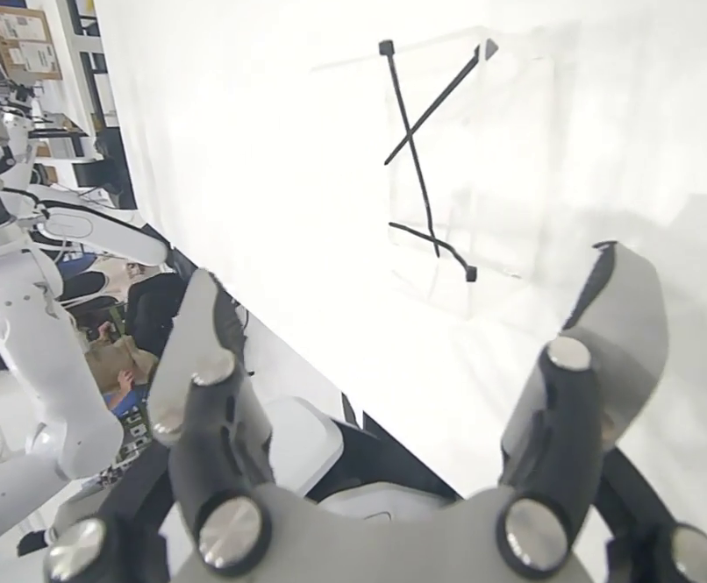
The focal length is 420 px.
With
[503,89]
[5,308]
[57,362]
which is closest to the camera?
[503,89]

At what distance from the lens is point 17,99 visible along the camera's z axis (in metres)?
1.32

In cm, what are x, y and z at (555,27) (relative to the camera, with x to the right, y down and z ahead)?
(7.1, -9.2, 12.3)

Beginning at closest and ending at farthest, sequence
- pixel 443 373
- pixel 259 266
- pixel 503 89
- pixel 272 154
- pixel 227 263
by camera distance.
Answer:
pixel 503 89, pixel 443 373, pixel 272 154, pixel 259 266, pixel 227 263

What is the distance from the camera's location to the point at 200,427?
3.26 inches

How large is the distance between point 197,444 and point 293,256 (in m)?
0.25

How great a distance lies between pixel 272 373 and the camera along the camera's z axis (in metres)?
2.54

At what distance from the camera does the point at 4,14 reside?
1419mm

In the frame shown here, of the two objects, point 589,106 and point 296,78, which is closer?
point 589,106

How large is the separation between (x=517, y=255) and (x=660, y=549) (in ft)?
0.37

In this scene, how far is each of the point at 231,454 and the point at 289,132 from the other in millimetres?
247

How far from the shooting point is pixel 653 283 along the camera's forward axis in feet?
0.28

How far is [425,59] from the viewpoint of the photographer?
0.17 meters

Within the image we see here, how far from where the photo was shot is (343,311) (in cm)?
28.5

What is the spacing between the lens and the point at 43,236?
165.7 cm

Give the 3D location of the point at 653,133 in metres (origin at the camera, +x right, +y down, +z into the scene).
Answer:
(0.094, -0.050, 0.110)

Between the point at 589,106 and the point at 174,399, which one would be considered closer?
the point at 174,399

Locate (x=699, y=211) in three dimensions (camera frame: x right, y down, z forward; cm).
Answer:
(10.5, -2.4, 10.6)

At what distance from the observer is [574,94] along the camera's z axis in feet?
0.41

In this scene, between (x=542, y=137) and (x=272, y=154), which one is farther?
(x=272, y=154)

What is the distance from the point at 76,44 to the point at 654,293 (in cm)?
182.0

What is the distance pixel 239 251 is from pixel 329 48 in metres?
0.24

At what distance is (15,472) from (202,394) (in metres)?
0.78
